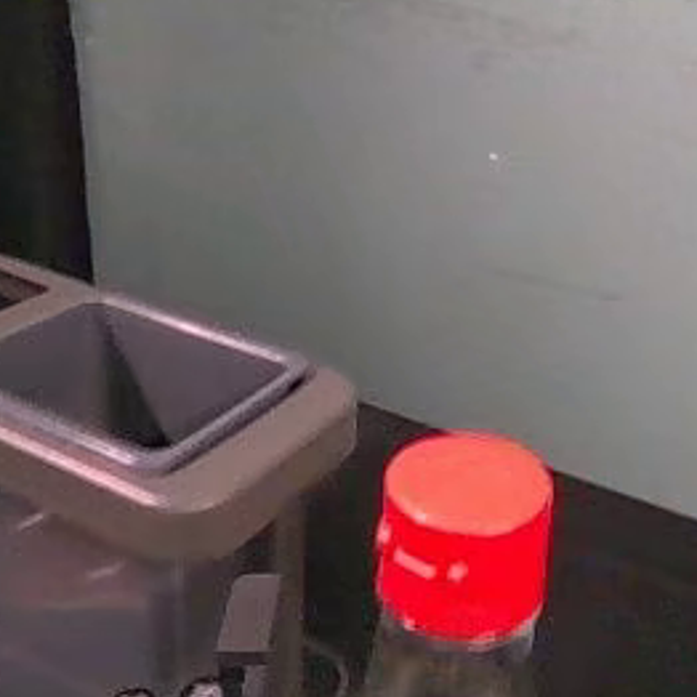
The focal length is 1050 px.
Jaw opening for the red cap? Measure in cm. No need to be exact. Digits only.
=> 3
